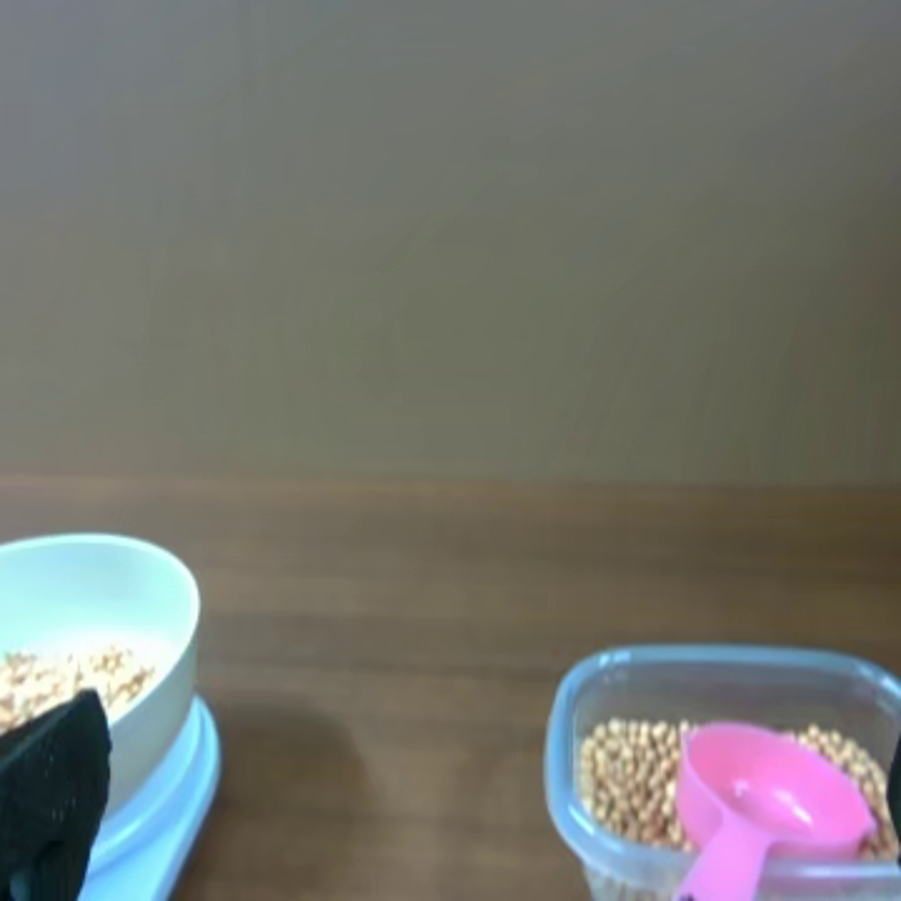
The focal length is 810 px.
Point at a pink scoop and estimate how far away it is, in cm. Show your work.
Location: (769, 802)
Endpoints: (679, 811), (871, 816)
Size in pixels = √((871 − 679)² + (816 − 811)²) = 192 px
True size ≈ 7.6 cm
Distance = focal length × true size ÷ size in pixels = 810 × 7.6 ÷ 192 = 32.1 cm
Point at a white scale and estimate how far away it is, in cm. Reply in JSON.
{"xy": [146, 834], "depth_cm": 34.6}
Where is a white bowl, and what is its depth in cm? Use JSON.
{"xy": [56, 591], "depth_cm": 41.9}
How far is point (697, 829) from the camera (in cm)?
31.2
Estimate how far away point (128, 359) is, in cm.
65.0
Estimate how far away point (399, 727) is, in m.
0.438
